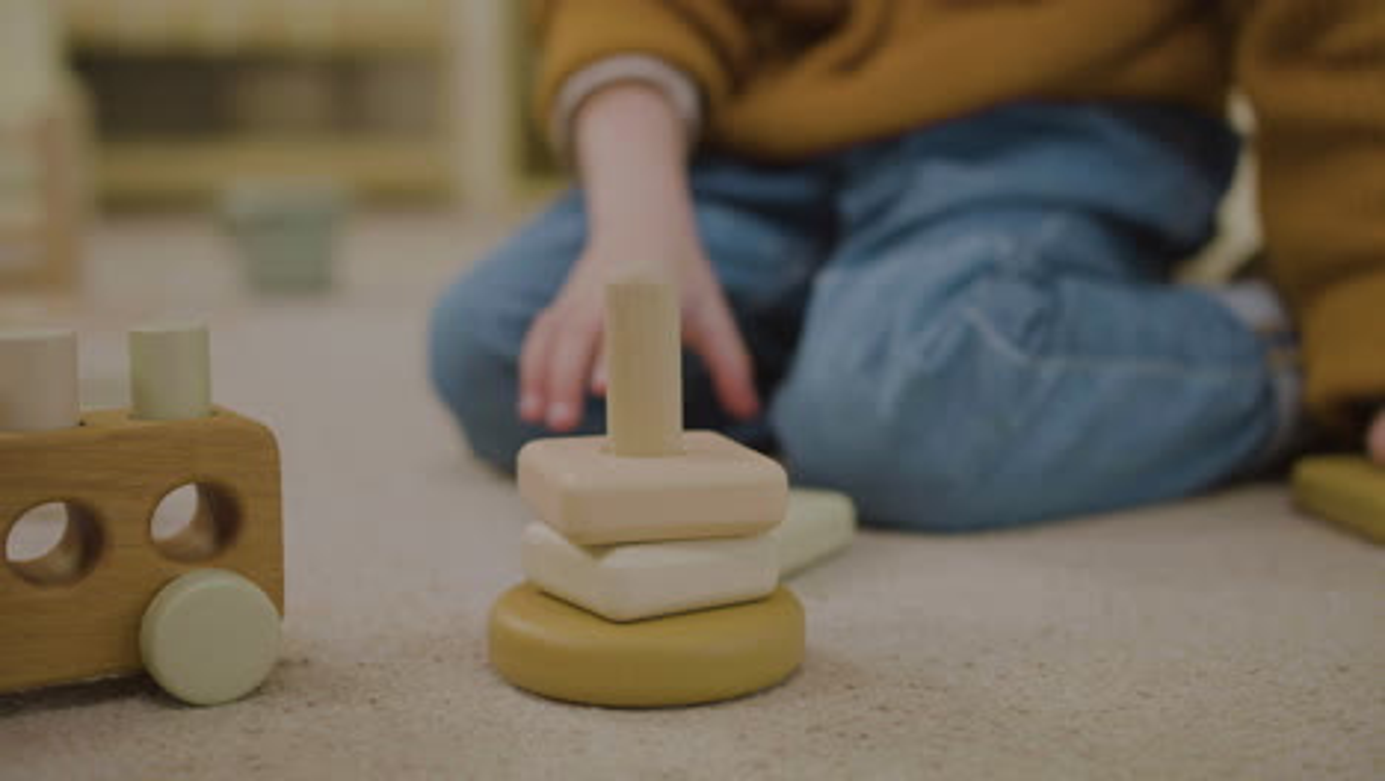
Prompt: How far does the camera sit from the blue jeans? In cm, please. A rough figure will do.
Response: 99 cm

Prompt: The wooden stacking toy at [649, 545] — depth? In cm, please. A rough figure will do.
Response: 75 cm

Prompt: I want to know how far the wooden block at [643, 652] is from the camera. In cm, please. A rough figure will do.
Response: 74 cm

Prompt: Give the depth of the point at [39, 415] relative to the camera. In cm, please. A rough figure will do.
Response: 74 cm

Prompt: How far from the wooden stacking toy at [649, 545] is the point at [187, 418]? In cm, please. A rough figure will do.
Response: 16 cm

